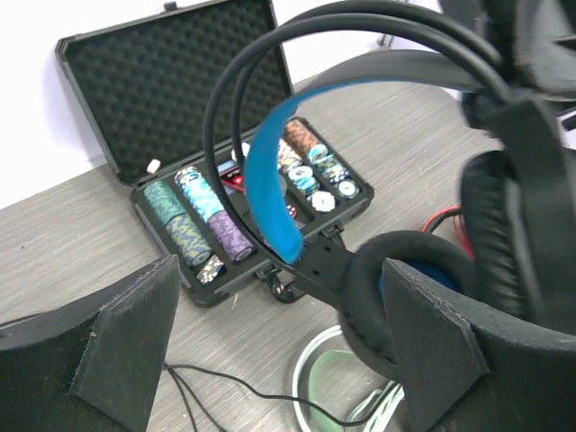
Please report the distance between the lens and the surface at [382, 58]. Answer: About 16.7 cm
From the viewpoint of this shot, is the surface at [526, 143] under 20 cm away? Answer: Yep
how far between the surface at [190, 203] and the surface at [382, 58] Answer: About 45.0 cm
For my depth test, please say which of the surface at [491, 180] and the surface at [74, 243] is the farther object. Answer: The surface at [74, 243]
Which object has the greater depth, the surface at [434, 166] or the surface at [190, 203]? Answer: The surface at [434, 166]
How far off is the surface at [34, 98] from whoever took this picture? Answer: About 53.7 cm
